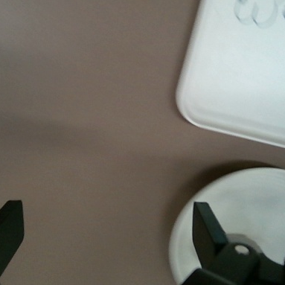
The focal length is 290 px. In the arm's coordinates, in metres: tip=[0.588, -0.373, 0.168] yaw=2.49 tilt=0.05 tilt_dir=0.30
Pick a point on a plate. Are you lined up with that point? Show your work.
Plate: pixel (279, 218)
Going straight down, the gripper lands at: (120, 146)
Error right in the image ~ 0.180 m
Error up in the image ~ -0.087 m
Image right, in the arm's axes = (cos(yaw), sin(yaw)) = (cos(2.49), sin(2.49)) = (-0.795, 0.606)
Image up, in the arm's axes = (-sin(yaw), cos(yaw)) = (-0.606, -0.795)
Move = error right * image right + error up * image up = 0.180 * (-0.795, 0.606) + (-0.087) * (-0.606, -0.795) = (-0.090, 0.178) m
Goal = tip + move = (0.588, -0.373) + (-0.090, 0.178) = (0.498, -0.195) m
Length of the move = sqrt((-0.090)**2 + 0.178**2) = 0.199 m
Lined up (within 0.02 m)? 0.199 >= 0.02, so no
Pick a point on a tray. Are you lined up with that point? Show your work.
Tray: pixel (279, 70)
Going straight down, the gripper lands at: (120, 146)
Error right in the image ~ 0.169 m
Error up in the image ~ 0.081 m
Image right, in the arm's axes = (cos(yaw), sin(yaw)) = (cos(2.49), sin(2.49)) = (-0.795, 0.606)
Image up, in the arm's axes = (-sin(yaw), cos(yaw)) = (-0.606, -0.795)
Move = error right * image right + error up * image up = 0.169 * (-0.795, 0.606) + 0.081 * (-0.606, -0.795) = (-0.183, 0.038) m
Goal = tip + move = (0.588, -0.373) + (-0.183, 0.038) = (0.405, -0.335) m
Length of the move = sqrt((-0.183)**2 + 0.038**2) = 0.187 m
Lined up (within 0.02 m)? 0.187 >= 0.02, so no
